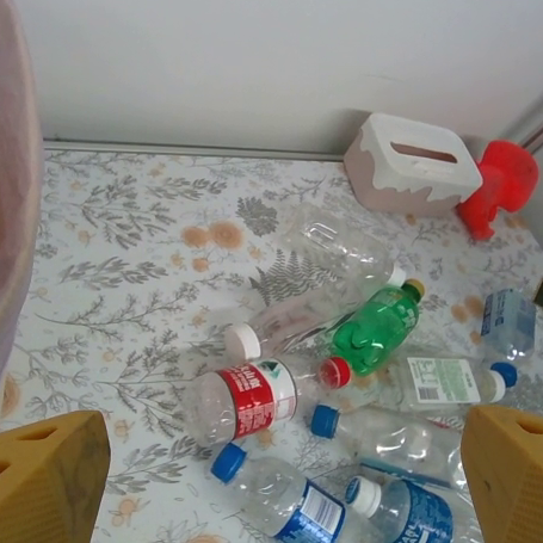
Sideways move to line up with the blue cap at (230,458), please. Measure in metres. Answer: Left: 0.042 metres.
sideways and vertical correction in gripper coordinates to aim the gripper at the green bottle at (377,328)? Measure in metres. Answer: Right: 0.107 metres; down: 0.222 metres.
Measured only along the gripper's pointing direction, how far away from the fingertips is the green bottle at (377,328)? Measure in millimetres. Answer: Approx. 367 millimetres.
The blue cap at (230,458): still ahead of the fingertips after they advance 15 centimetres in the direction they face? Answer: Yep.
